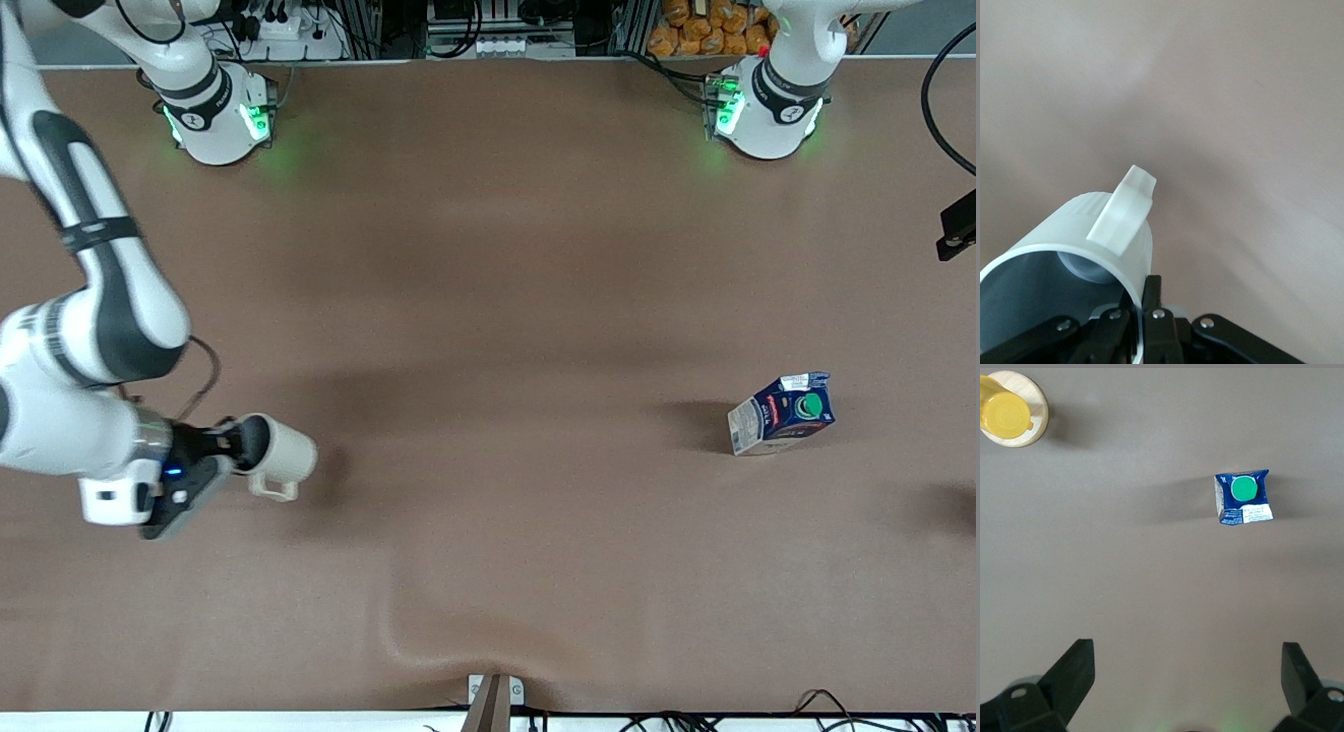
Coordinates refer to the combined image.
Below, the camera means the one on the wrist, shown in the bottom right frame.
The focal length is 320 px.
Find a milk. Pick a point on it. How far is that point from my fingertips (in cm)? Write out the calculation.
Where the fingertips would meet: at (1188, 659), depth ≈ 16.4 cm
Milk: at (1242, 498), depth ≈ 40.7 cm
Forward = object depth - fingertip depth = 40.7 - 16.4 = 24.3 cm
Right of the fingertips ≈ 5.3 cm
Down from the fingertips ≈ -11.3 cm
Distance = √(forward² + right² + down²) = √(24.3² + 5.3² + (-11.3)²) = 27.3 cm
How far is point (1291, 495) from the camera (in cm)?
61.3
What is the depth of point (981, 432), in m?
0.589
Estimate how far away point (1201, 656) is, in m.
0.676
